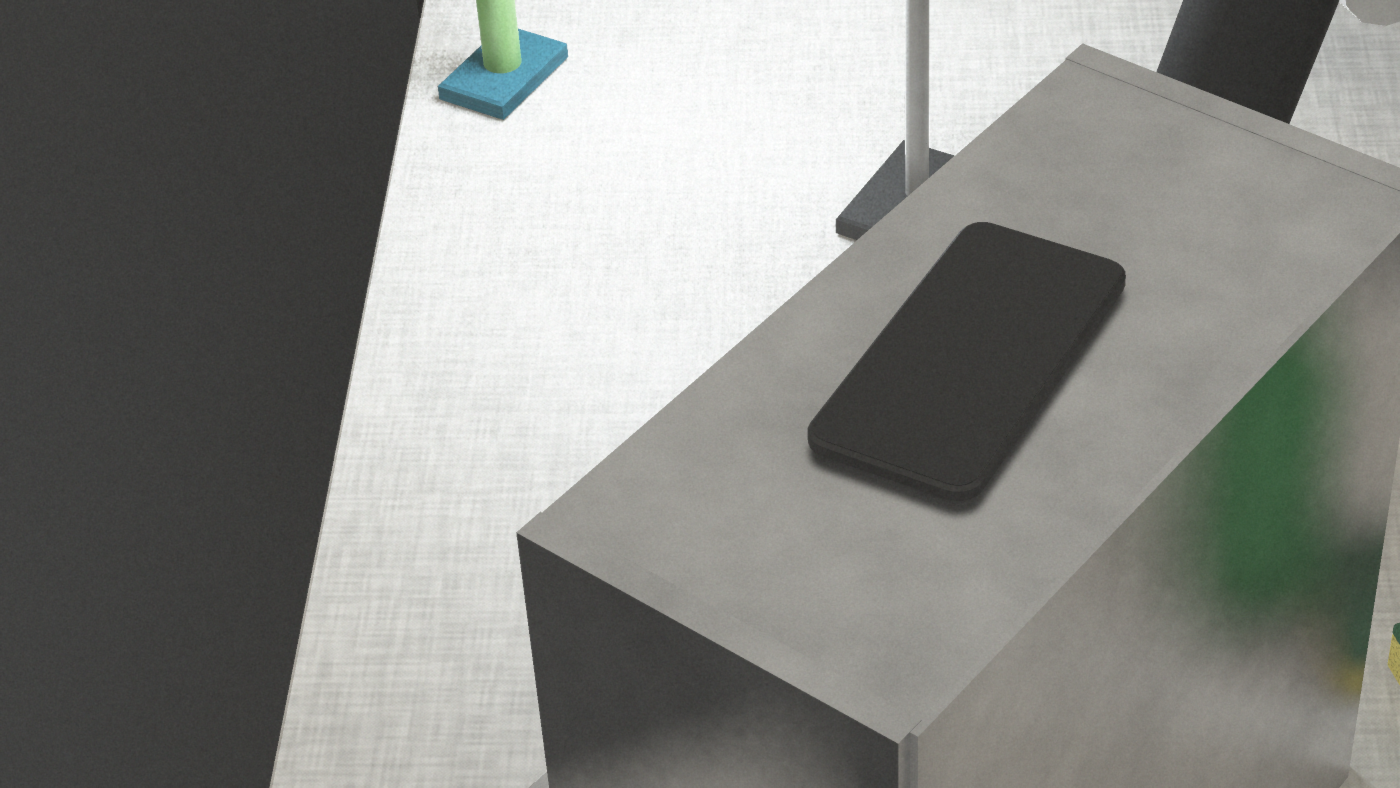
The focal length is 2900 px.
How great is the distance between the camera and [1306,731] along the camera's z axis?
1408 millimetres

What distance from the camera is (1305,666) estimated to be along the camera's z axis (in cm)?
136.5

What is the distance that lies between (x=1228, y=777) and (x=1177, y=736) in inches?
3.67

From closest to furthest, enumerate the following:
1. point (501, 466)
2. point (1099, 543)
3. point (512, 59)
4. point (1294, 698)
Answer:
point (1099, 543)
point (1294, 698)
point (501, 466)
point (512, 59)

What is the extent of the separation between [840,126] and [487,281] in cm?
27.2

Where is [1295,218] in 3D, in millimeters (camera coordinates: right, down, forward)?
(254, -75, 1238)

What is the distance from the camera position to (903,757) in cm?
103.8

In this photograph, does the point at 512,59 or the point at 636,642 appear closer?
the point at 636,642

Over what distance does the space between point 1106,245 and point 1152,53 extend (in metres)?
0.780

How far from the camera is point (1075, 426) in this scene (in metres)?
1.148

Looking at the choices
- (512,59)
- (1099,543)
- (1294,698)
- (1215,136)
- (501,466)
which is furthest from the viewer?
(512,59)

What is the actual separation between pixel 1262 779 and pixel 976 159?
33.8 cm

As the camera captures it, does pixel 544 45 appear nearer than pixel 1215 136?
No

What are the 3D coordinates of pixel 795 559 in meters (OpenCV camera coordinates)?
(0.036, 0.063, 1.101)

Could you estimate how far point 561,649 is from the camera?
1147mm

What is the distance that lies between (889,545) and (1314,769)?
43.3cm

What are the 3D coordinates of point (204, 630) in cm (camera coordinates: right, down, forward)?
(-43.0, 20.5, 252.0)

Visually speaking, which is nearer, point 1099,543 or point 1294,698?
point 1099,543

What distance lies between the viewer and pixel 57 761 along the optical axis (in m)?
2.415

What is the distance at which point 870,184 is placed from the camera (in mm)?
1863

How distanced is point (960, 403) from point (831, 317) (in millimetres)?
82

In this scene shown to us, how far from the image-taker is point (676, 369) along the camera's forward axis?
1.762 meters

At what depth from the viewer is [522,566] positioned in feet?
3.707
